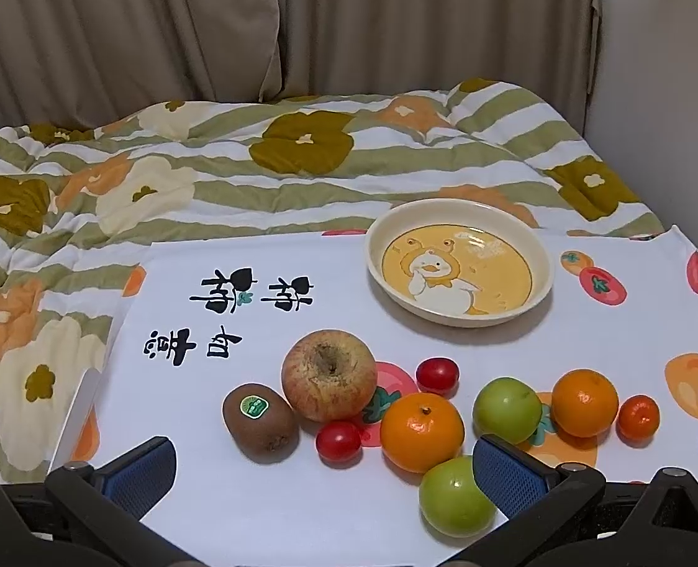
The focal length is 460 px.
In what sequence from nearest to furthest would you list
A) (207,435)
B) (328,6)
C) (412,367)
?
(207,435) < (412,367) < (328,6)

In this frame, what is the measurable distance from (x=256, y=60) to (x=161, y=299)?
1004 millimetres

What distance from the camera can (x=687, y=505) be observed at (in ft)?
0.232

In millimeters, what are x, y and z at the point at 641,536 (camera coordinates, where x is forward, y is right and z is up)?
(59, 52, -41)

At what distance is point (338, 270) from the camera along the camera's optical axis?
50.2cm

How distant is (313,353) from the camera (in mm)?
336

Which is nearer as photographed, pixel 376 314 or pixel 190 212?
pixel 376 314

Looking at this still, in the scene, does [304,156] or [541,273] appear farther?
[304,156]

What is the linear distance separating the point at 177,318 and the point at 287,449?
0.642 ft

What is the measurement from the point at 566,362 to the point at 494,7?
1310mm

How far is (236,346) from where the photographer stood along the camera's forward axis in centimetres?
42.6

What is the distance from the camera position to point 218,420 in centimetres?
36.4

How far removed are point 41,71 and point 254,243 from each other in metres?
1.397

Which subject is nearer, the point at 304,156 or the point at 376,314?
the point at 376,314

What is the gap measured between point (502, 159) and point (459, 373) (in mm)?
733

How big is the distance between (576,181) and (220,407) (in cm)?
95.8

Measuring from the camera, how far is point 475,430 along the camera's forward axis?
35.0 cm

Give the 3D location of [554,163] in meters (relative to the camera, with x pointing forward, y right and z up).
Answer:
(1.058, 0.514, 0.311)

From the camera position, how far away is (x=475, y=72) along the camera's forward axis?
1.406 meters

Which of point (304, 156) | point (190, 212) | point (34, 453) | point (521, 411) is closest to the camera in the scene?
point (521, 411)

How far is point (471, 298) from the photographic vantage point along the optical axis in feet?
1.498

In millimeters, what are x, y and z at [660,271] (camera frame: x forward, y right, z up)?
(497, 399, 27)

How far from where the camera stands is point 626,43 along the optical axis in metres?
1.085
